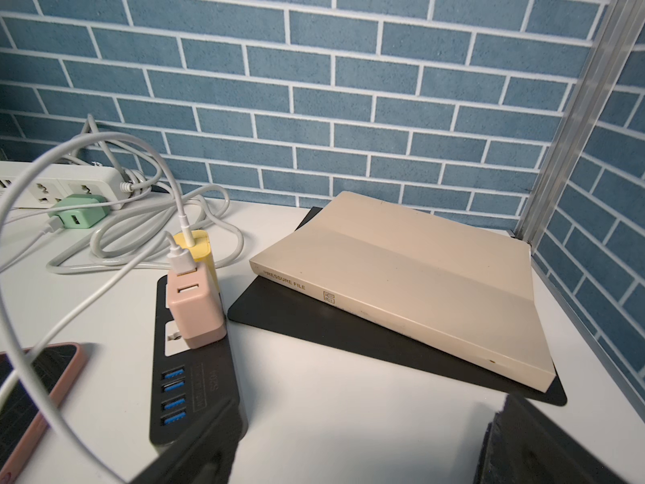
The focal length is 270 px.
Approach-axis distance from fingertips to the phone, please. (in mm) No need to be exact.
88 mm

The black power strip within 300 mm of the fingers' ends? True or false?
true

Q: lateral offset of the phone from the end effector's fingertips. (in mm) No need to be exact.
left 231 mm

